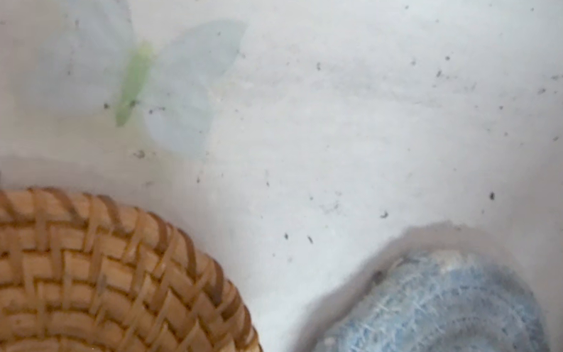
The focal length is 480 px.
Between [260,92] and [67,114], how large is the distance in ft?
0.142

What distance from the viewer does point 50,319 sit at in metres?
0.084

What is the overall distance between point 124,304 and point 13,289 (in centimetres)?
2.0

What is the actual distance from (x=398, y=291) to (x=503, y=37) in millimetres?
80

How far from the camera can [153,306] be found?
0.095 metres

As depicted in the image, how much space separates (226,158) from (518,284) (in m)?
0.114

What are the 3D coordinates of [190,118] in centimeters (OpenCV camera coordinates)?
(-2.0, -1.2, 10.1)

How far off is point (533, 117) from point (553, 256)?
0.048m

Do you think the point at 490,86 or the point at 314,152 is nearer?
the point at 314,152

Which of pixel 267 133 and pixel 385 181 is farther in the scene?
pixel 385 181

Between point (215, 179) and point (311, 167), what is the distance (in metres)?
0.026

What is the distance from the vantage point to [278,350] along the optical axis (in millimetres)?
121

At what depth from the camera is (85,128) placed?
0.089 m

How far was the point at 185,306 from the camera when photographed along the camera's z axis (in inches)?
3.89

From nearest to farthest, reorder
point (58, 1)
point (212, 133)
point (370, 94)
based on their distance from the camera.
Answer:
point (58, 1) → point (212, 133) → point (370, 94)

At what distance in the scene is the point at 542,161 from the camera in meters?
0.173

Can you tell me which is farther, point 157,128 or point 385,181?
point 385,181

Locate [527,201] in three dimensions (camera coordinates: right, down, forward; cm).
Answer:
(7.9, 0.7, 17.1)

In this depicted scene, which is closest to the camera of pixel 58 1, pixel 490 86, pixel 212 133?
pixel 58 1

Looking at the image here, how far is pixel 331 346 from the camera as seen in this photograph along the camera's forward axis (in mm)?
125

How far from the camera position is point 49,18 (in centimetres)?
8.3

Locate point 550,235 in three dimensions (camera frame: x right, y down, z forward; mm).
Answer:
(91, 18, 181)

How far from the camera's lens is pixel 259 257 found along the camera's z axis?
0.115m
